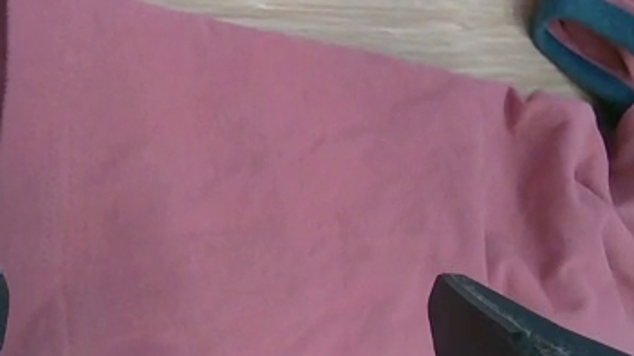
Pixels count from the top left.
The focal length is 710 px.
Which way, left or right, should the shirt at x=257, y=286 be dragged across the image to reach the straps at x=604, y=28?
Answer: right
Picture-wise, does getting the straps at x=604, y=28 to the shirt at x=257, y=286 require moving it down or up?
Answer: down
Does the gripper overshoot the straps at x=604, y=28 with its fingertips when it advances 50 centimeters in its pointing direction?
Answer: yep
